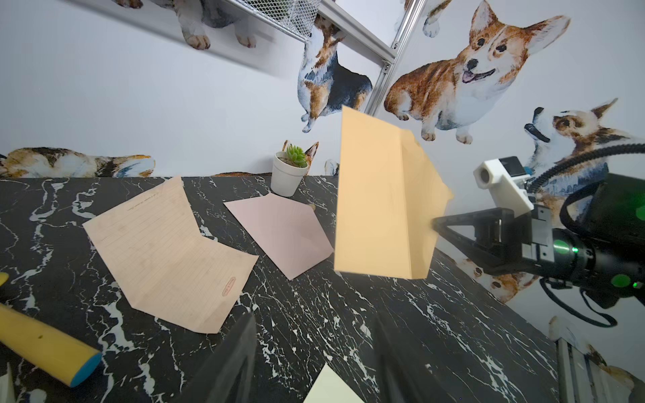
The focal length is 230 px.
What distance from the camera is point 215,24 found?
42.4 cm

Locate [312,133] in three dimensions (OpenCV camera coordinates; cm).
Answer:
(-0.9, -18.5, 70.8)

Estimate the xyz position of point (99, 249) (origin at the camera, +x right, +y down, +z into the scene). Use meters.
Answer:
(-0.219, 0.051, 0.229)

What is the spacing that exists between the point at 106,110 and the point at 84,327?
332 millimetres

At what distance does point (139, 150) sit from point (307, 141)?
0.42 meters

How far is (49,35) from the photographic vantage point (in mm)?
312

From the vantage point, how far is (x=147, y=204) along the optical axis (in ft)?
0.94

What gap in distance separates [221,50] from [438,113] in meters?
0.60

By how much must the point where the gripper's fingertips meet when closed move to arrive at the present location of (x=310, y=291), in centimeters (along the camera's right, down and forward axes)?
(-0.9, 9.6, 27.4)

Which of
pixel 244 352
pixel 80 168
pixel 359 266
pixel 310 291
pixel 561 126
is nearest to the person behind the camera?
pixel 244 352

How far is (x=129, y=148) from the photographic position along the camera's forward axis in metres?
0.43

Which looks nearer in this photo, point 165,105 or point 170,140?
point 165,105

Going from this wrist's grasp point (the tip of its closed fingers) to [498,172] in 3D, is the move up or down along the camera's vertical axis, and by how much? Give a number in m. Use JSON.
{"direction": "up", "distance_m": 0.079}

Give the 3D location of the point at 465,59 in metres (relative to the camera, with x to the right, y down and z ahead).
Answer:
(0.414, -0.356, 0.622)

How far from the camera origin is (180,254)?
0.34m

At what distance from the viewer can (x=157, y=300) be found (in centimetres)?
27.5

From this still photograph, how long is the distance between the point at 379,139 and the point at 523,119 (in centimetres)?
49.5

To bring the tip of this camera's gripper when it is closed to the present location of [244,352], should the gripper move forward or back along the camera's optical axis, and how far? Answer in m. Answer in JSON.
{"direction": "back", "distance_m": 0.021}

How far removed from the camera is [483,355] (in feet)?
1.28

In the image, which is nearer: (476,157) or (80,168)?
(80,168)

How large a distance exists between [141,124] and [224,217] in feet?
0.75

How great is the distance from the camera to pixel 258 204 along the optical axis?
0.52 meters

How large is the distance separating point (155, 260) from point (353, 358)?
1.030ft

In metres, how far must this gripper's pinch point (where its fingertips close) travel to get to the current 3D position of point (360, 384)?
0.03

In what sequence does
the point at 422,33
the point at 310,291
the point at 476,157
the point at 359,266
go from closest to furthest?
the point at 359,266, the point at 310,291, the point at 476,157, the point at 422,33

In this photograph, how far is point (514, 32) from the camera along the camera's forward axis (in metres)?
0.55

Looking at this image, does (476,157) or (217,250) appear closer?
(217,250)
